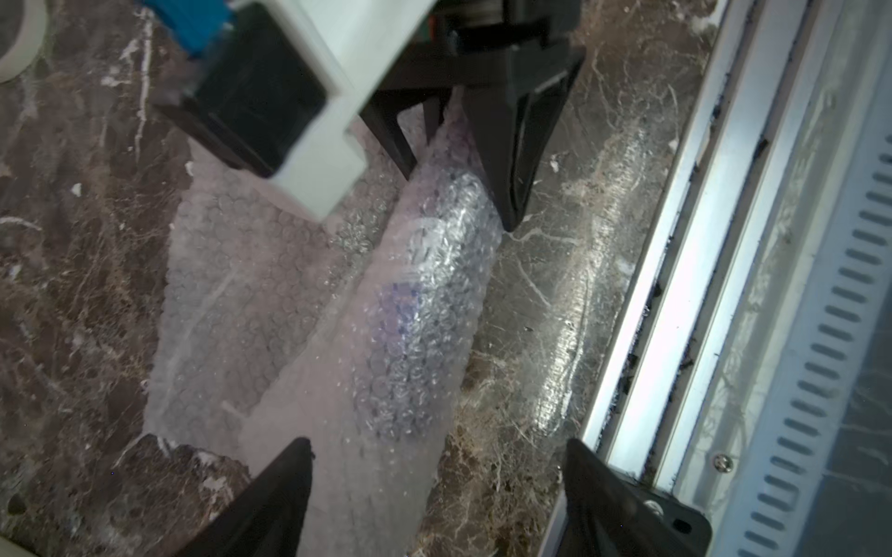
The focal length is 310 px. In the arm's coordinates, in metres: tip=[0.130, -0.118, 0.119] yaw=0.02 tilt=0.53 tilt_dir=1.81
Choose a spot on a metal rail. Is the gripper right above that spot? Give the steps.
Metal rail: at (675, 290)
Where the gripper would land: (453, 385)
Gap right in the picture: about 0.136 m
Gap up in the picture: about 0.048 m
Picture right, in the arm's axes = (cos(yaw), sin(yaw)) = (cos(0.02), sin(0.02)) = (1.000, 0.020)
Picture up, in the arm's axes = (-sin(yaw), cos(yaw)) = (-0.020, 1.000)
Move = gap right * picture right + gap up * picture up = 0.136 * (1.000, 0.020) + 0.048 * (-0.020, 1.000) = (0.135, 0.051) m
New position = tip + move = (0.130, -0.118) + (0.135, 0.051) = (0.265, -0.067) m
Length of the move = sqrt(0.135^2 + 0.051^2) = 0.144 m
Lined up (within 0.02 m)? 0.144 >= 0.02, so no
